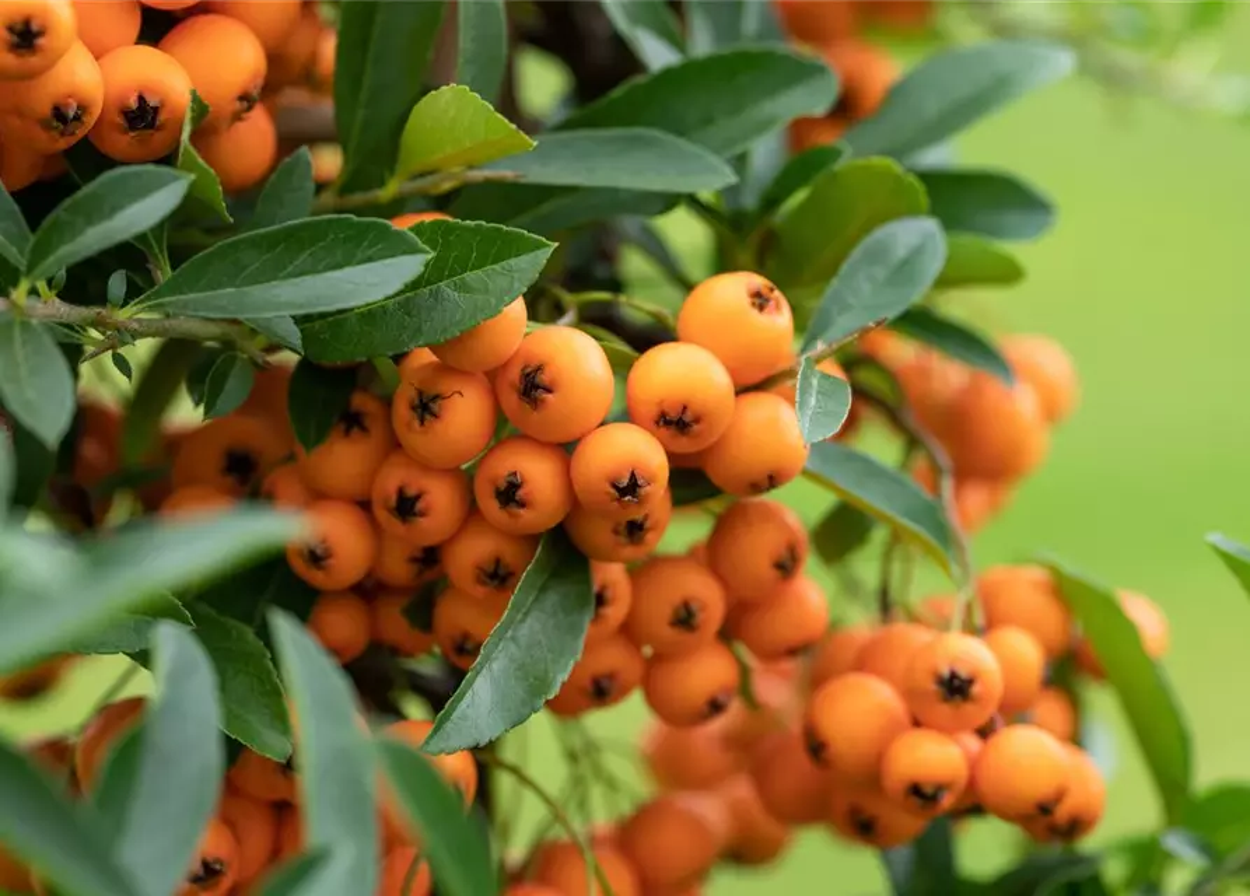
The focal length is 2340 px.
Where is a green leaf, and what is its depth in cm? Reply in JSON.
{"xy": [293, 269], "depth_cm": 15.9}
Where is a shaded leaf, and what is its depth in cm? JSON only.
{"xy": [522, 650], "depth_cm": 17.2}
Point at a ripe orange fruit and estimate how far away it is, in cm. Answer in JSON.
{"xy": [556, 385], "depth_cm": 16.7}
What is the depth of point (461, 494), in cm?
17.5
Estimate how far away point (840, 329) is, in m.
0.182
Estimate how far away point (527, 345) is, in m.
0.169
